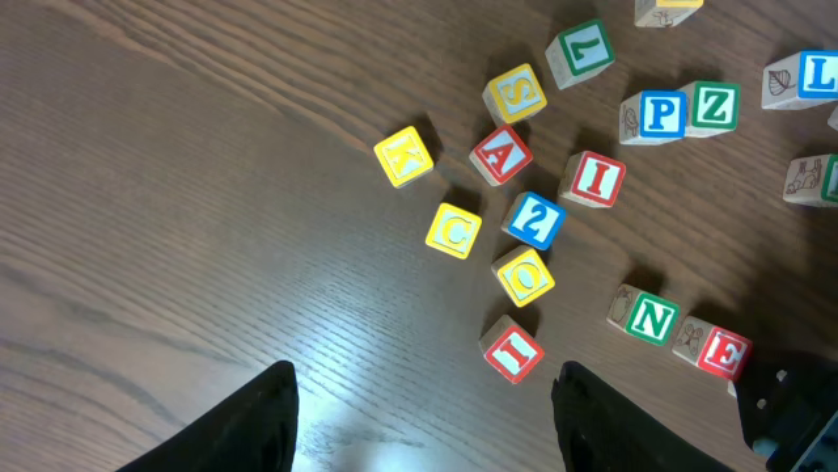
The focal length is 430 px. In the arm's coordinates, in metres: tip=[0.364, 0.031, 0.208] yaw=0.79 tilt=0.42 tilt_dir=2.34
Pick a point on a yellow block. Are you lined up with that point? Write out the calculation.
Yellow block: at (402, 155)
Spot straight below the gripper: (416, 272)
Offset right in the image ≈ -0.010 m
Offset up in the image ≈ 0.079 m
Image right, in the arm's axes = (cos(yaw), sin(yaw)) = (cos(0.79), sin(0.79)) = (0.704, 0.710)
Image up, in the arm's axes = (-sin(yaw), cos(yaw)) = (-0.710, 0.704)
Move = offset right · image right + offset up · image up = -0.010 · (0.704, 0.710) + 0.079 · (-0.710, 0.704) = (-0.063, 0.049) m
New position = tip + move = (0.364, 0.031) + (-0.063, 0.049) = (0.301, 0.080) m
Distance to move = √((-0.063)² + 0.049²) = 0.080 m
Lined up (within 0.02 m)? 0.080 ≥ 0.02, so no
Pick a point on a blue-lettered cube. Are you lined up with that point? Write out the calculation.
Blue-lettered cube: at (537, 216)
Spot straight below the gripper: (416, 272)
Offset right in the image ≈ 0.078 m
Offset up in the image ≈ 0.041 m
Image right, in the arm's axes = (cos(yaw), sin(yaw)) = (cos(0.79), sin(0.79)) = (0.704, 0.710)
Image up, in the arm's axes = (-sin(yaw), cos(yaw)) = (-0.710, 0.704)
Move = offset right · image right + offset up · image up = 0.078 · (0.704, 0.710) + 0.041 · (-0.710, 0.704) = (0.026, 0.084) m
New position = tip + move = (0.364, 0.031) + (0.026, 0.084) = (0.390, 0.115) m
Distance to move = √(0.026² + 0.084²) = 0.088 m
Lined up (within 0.02 m)? 0.088 ≥ 0.02, so no
